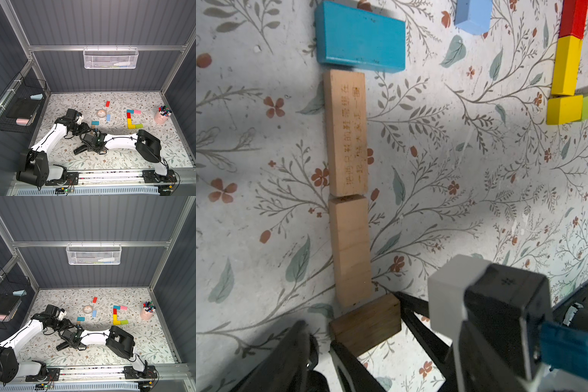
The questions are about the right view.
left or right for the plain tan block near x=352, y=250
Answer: left
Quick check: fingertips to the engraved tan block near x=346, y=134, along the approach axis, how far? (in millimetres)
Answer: 101 mm
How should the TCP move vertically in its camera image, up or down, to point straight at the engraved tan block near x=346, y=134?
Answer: up
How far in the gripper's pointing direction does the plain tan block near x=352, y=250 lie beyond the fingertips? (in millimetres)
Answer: 82 mm
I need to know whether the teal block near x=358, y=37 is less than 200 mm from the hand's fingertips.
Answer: yep
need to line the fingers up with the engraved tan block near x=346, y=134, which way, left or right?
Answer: left
